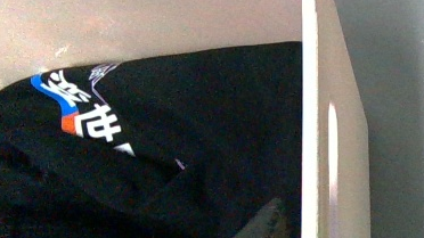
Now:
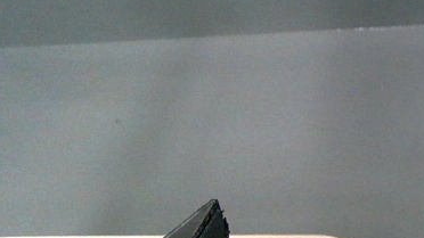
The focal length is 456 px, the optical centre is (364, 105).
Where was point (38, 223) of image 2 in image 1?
out of view
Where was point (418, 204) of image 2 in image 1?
out of view
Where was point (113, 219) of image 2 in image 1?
out of view
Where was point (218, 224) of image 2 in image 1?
on the gripper
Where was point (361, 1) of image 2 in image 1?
out of view
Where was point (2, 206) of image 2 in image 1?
out of view
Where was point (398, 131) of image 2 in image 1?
out of view
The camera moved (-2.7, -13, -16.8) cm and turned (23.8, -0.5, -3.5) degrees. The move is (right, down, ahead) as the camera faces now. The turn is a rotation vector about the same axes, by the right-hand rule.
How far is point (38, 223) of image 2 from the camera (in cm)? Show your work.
In image 1: out of view, so can't triangulate
Estimated depth ≈ 64.2 cm
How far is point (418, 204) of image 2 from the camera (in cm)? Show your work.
In image 1: out of view, so can't triangulate
Estimated depth ≈ 59.5 cm
